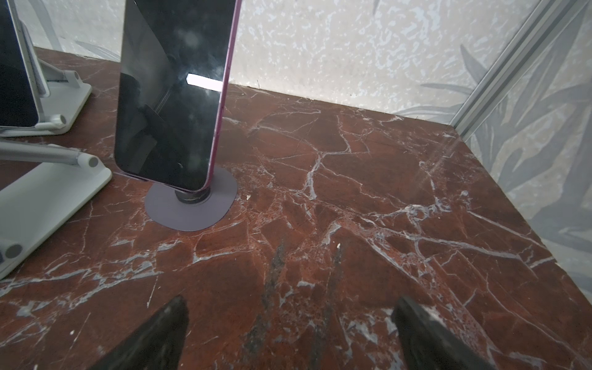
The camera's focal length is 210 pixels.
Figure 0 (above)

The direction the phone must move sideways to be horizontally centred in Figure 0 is right.
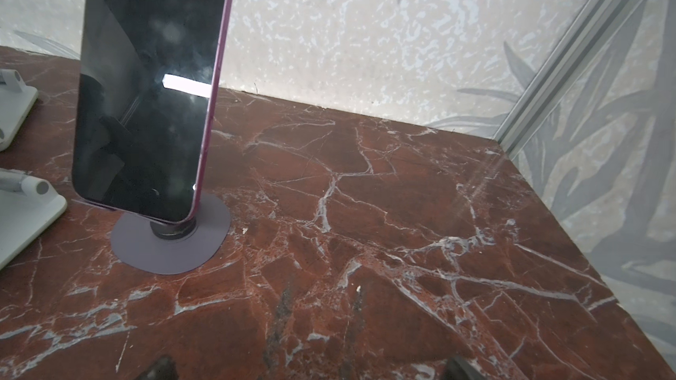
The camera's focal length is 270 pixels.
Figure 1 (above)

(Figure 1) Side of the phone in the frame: left.
